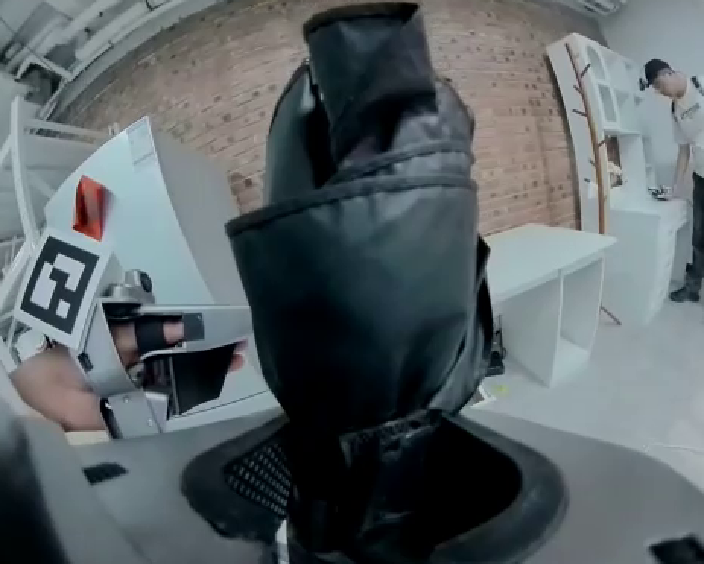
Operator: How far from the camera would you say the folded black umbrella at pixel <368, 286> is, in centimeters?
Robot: 6.2cm
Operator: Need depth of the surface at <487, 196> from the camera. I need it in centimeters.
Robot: 113.1cm
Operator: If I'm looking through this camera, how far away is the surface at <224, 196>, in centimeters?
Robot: 86.3cm
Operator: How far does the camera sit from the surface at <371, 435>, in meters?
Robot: 0.072m
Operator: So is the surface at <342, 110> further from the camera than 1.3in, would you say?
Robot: Yep
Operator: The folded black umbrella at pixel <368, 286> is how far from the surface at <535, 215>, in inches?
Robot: 66.0in
